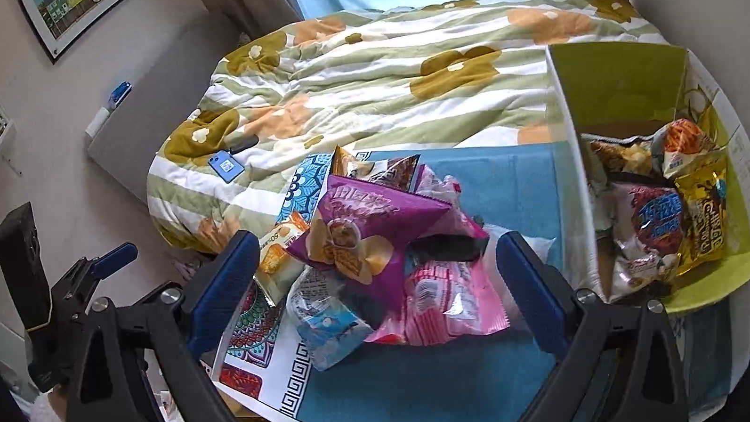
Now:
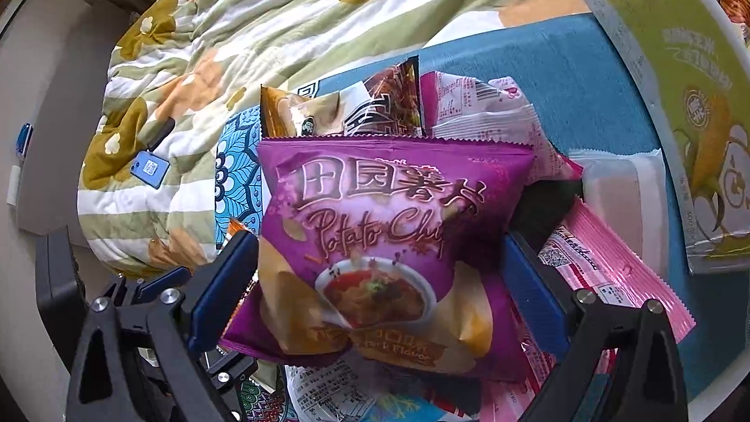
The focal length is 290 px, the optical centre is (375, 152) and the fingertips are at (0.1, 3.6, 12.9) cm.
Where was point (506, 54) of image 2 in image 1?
[477, 164]
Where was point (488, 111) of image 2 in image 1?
[433, 190]
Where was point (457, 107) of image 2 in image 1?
[423, 185]
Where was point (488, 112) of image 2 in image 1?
[432, 190]
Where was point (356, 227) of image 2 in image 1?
[345, 209]
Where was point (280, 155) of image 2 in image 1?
[332, 181]
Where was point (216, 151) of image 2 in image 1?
[295, 172]
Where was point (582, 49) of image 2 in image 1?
[532, 169]
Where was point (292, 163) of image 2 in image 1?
[335, 185]
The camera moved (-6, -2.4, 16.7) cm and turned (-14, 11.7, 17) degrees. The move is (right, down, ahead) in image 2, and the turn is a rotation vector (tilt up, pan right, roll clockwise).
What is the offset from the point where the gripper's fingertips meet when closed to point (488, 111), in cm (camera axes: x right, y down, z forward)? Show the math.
Same point in image 1: (433, 190)
Lens distortion: small
Without the rotation = (433, 190) rotated by (14, -11.7, -17) degrees = (372, 110)
Disparity in x = 372 − 488 = -116 px
Pixels from centre = 372 − 375 = -3 px
Depth = (focal length × move right − pixels from centre × move ahead) ÷ disparity = (290 × (-6) − (-3) × 16.7) ÷ (-116) = (-1740 − (-50.1)) ÷ (-116) = -1689.9 ÷ (-116) = 14.6 cm
Right of the camera ≈ 6.1 cm
Down from the camera ≈ -2.2 cm
From the fingertips = (right, down, depth) − fingertips = (6.1, -2.2, 14.6) − (0.1, 3.6, 12.9) = (6.0, -5.8, 1.7) cm
Between the fingers? no
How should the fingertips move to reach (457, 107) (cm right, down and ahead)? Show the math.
Same point in image 1: (423, 185)
Lens distortion: small
Without the rotation = (423, 185) rotated by (14, -11.7, -17) degrees = (361, 108)
Disparity in x = 361 − 457 = -96 px
Pixels from centre = 361 − 375 = -14 px
Depth = (focal length × move right − pixels from centre × move ahead) ÷ disparity = (290 × (-6) − (-14) × 16.7) ÷ (-96) = (-1740 − (-233.8)) ÷ (-96) = -1506.2 ÷ (-96) = 15.7 cm
Right of the camera ≈ 4.6 cm
Down from the camera ≈ -2.5 cm
From the fingertips = (right, down, depth) − fingertips = (4.6, -2.5, 15.7) − (0.1, 3.6, 12.9) = (4.5, -6.1, 2.8) cm
Between the fingers? no
